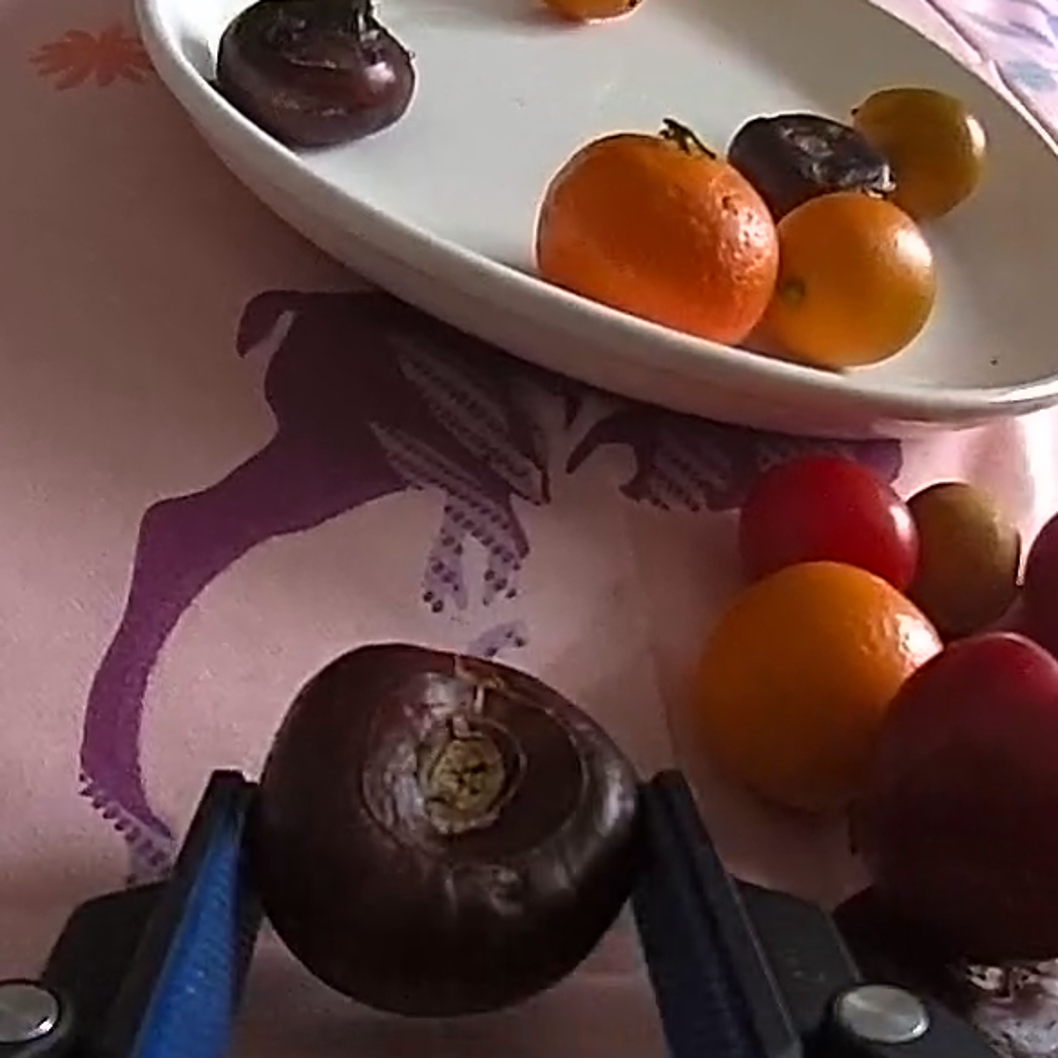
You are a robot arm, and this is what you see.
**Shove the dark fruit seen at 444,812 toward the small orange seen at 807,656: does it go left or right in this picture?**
right

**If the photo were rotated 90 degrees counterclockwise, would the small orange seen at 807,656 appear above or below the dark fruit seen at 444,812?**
above

